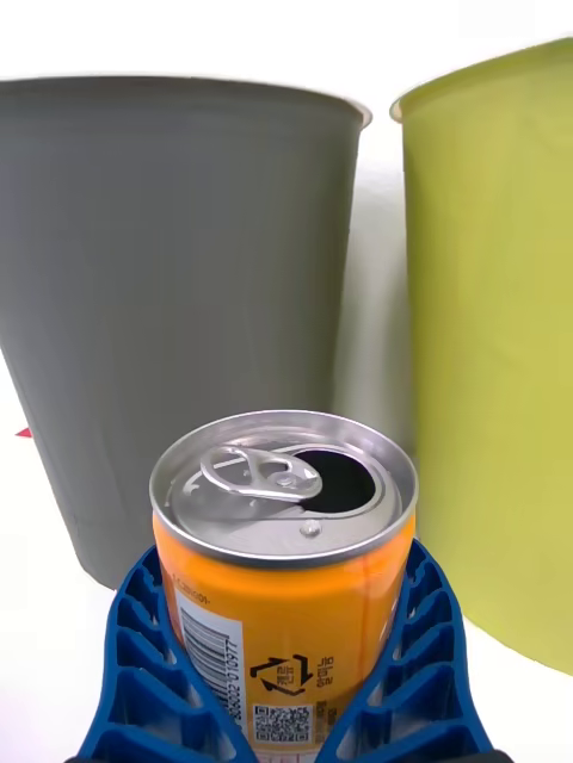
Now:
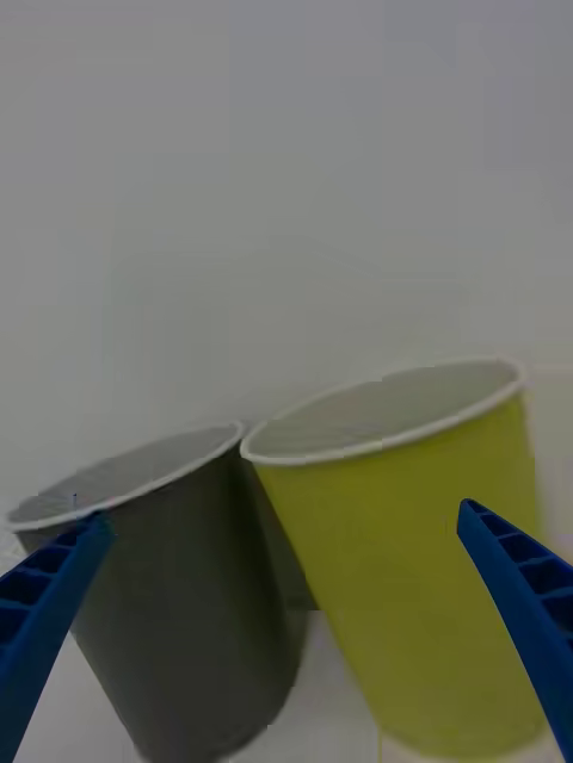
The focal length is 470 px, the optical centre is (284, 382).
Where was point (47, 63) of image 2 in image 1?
out of view
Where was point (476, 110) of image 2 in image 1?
out of view
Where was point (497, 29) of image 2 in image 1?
out of view
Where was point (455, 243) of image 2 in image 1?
out of view
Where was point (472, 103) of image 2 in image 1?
out of view
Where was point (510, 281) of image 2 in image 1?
out of view
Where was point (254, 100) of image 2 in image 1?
out of view
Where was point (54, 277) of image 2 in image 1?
out of view
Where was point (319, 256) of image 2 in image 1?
out of view
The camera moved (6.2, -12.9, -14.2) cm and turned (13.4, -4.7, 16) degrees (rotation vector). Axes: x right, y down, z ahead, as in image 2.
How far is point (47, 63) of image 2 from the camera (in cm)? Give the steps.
Match in image 1: out of view, so can't triangulate
Estimated depth ≈ 43.8 cm
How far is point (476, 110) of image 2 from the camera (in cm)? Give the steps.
Match in image 1: out of view, so can't triangulate
Estimated depth ≈ 35.9 cm
